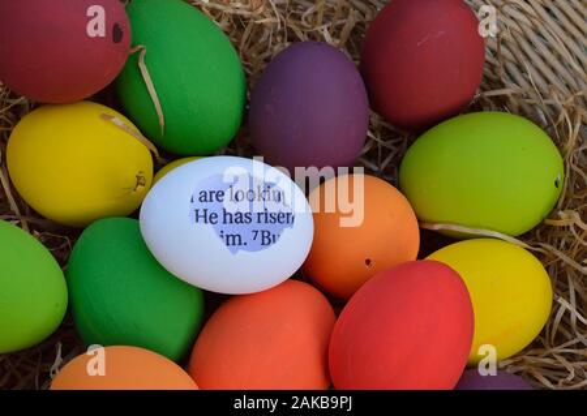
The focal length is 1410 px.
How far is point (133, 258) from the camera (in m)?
0.479
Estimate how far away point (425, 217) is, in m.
0.529
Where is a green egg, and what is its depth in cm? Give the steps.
Pixel: (483, 174)
Edges: (399, 172), (562, 174)
Size in pixels = √((562 - 399)² + (174 - 172)²) = 163 px
Physical size ≈ 6.0 cm
Distance = focal length · physical size / size in pixels = 1410 · 6.0 / 163 = 51.9 cm
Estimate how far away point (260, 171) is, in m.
0.480
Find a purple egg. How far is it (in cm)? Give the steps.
Pixel: (309, 108)
Edges: (301, 166), (318, 42)
Size in pixels = √((318 - 301)² + (166 - 42)²) = 125 px
Physical size ≈ 4.5 cm
Distance = focal length · physical size / size in pixels = 1410 · 4.5 / 125 = 50.8 cm
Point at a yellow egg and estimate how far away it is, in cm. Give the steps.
Pixel: (78, 163)
Edges: (8, 146), (151, 180)
Size in pixels = √((151 - 8)² + (180 - 146)²) = 147 px
Physical size ≈ 5.3 cm
Distance = focal length · physical size / size in pixels = 1410 · 5.3 / 147 = 50.8 cm
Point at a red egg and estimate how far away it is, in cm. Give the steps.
Pixel: (405, 330)
Edges: (331, 376), (467, 292)
Size in pixels = √((467 - 331)² + (376 - 292)²) = 160 px
Physical size ≈ 5.1 cm
Distance = focal length · physical size / size in pixels = 1410 · 5.1 / 160 = 44.9 cm
